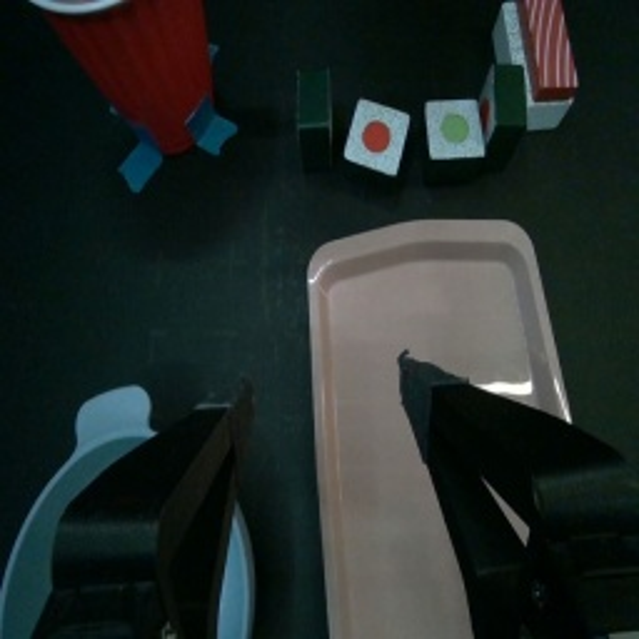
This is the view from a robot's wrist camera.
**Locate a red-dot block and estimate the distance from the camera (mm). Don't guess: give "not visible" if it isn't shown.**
<378, 136>, 262 millimetres

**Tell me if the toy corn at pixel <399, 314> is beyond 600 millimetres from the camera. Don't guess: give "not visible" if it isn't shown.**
not visible

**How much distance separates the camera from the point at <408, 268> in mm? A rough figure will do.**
261 millimetres

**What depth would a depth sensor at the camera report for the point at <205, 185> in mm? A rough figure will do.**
286 millimetres

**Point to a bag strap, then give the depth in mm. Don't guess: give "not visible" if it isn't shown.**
not visible

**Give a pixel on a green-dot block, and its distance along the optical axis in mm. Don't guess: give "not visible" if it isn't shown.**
<453, 126>, 262 millimetres

